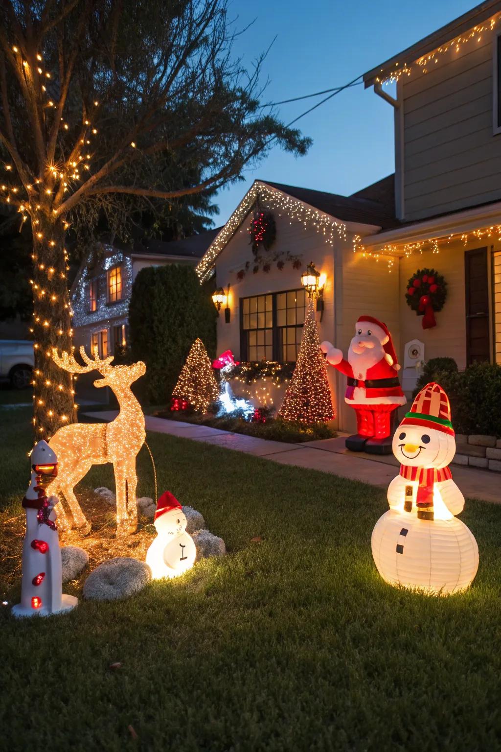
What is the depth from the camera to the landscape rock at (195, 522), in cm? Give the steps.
Opposite edges: (186, 506), (192, 534)
True size across the view ≈ 23.8 cm
Size in pixels = √((192 - 186)² + (534 - 506)²) = 29 px
Focal length ≈ 590 px
Distance = focal length × true size / size in pixels = 590 × 23.8 / 29 = 484.2 cm
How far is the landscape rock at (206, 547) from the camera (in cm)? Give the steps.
Opposite edges: (195, 547), (224, 541)
True size across the view ≈ 20.9 cm
Size in pixels = √((224 - 195)² + (547 - 541)²) = 30 px
Distance = focal length × true size / size in pixels = 590 × 20.9 / 30 = 411.0 cm
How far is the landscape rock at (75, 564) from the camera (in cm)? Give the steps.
Opposite edges: (67, 546), (67, 582)
True size across the view ≈ 24.9 cm
Size in pixels = 582 - 546 = 36 px
Distance = focal length × true size / size in pixels = 590 × 24.9 / 36 = 408.1 cm
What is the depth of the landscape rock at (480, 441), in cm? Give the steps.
Opposite edges: (467, 439), (496, 442)
True size across the view ≈ 34.8 cm
Size in pixels = √((496 - 467)² + (442 - 439)²) = 29 px
Distance = focal length × true size / size in pixels = 590 × 34.8 / 29 = 708.0 cm
